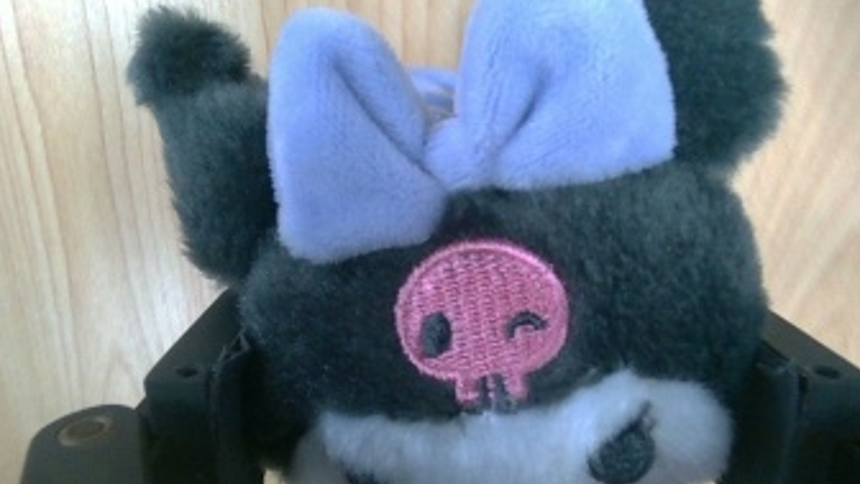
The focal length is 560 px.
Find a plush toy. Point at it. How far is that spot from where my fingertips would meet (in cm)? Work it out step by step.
Where the fingertips would meet: at (470, 308), depth ≈ 11.2 cm
Plush toy: at (469, 229), depth ≈ 6.3 cm
Ahead = object depth - fingertip depth = 6.3 - 11.2 = -4.9 cm
Right of the fingertips ≈ -0.4 cm
Down from the fingertips ≈ -1.2 cm
Straight-line distance = √(ahead² + right² + down²) = √((-4.9)² + (-0.4)² + (-1.2)²) = 5.1 cm
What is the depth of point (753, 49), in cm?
6.3
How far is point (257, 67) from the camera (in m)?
0.153
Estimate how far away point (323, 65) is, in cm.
6.0
